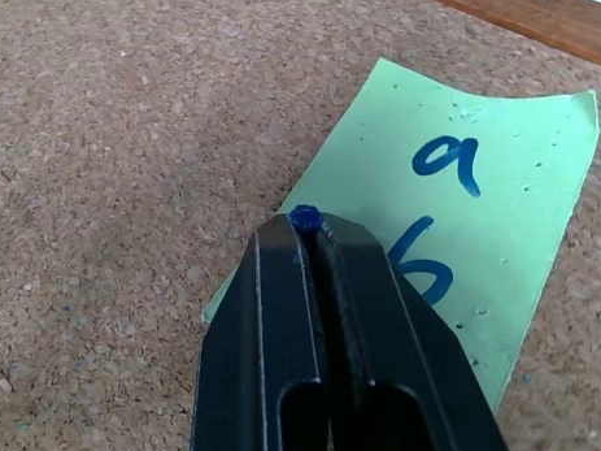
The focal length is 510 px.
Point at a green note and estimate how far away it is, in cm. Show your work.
Location: (462, 244)
Edges: (310, 164), (554, 256)
Span in the image = sqrt((554 - 310)**2 + (256 - 164)**2) = 261 px
Real span ~ 5.1 cm
Distance = focal length * real span / span in the image = 510 * 5.1 / 261 = 10.0 cm
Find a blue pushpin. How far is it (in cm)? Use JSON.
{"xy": [305, 216], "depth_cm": 9.7}
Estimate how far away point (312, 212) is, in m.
0.099
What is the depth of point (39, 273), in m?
0.107
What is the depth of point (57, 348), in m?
0.099
